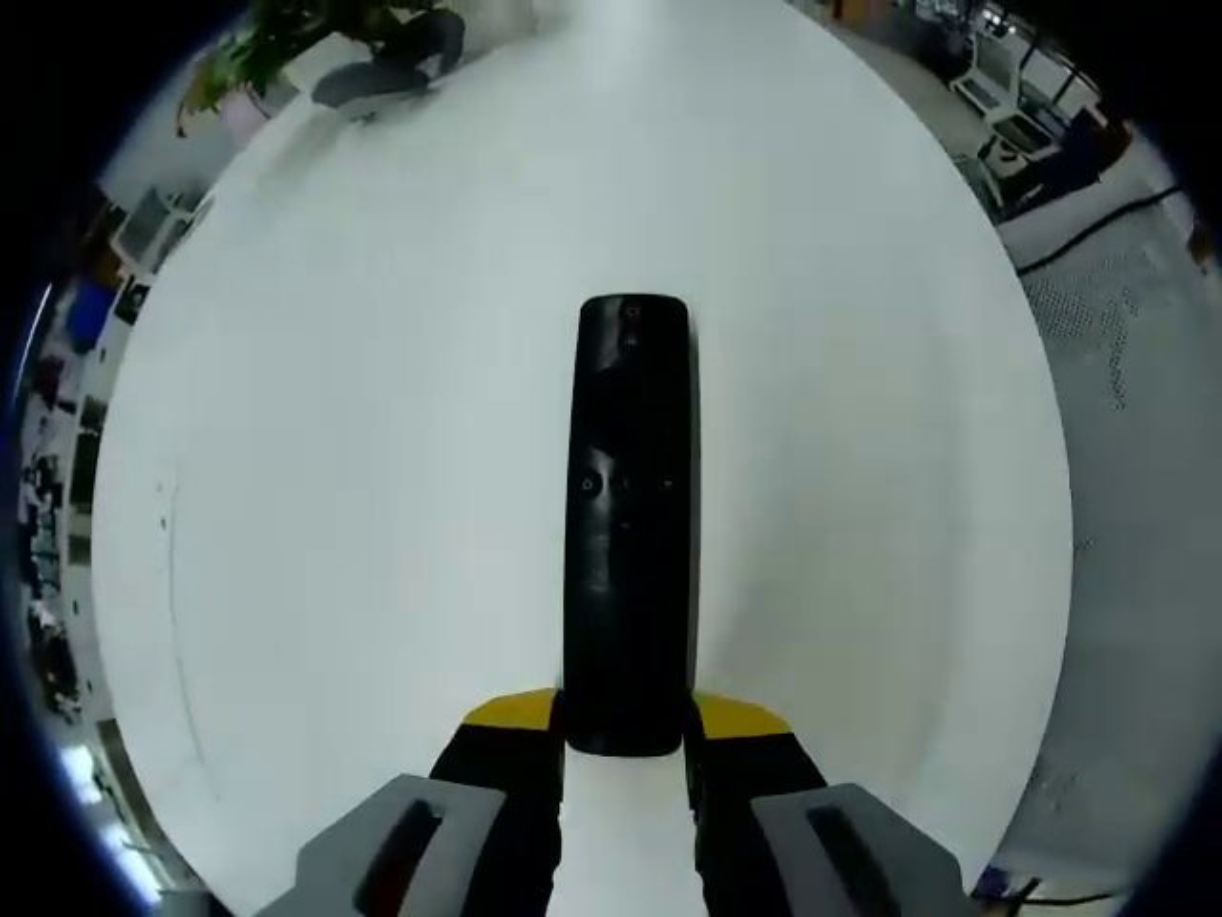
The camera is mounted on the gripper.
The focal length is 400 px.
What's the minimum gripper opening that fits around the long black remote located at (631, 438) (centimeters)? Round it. 4 centimeters.
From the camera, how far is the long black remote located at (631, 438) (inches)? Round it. 5 inches.
